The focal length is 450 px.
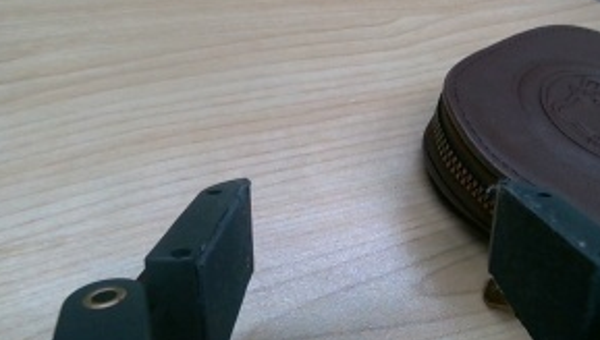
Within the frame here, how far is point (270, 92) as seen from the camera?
180mm

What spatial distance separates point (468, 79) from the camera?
141 mm

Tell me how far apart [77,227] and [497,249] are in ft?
0.39

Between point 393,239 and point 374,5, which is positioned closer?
point 393,239

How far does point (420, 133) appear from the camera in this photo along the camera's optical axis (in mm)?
170

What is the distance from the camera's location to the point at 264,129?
167 mm

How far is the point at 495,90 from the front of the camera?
0.14 meters

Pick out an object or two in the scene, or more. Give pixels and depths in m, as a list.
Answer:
- brown pouch (594, 133): 0.130 m

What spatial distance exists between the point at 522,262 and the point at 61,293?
117 millimetres

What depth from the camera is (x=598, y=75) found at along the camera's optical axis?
152mm

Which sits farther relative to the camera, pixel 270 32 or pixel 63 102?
pixel 270 32

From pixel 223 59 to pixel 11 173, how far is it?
0.09 meters

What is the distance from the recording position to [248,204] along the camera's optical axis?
0.321 feet

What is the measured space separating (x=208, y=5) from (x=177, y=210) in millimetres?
113

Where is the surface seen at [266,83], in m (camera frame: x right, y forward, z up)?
(-0.013, 0.183, 0.034)

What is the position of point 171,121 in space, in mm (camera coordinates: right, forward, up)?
(-46, 168, 18)

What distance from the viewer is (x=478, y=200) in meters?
0.13
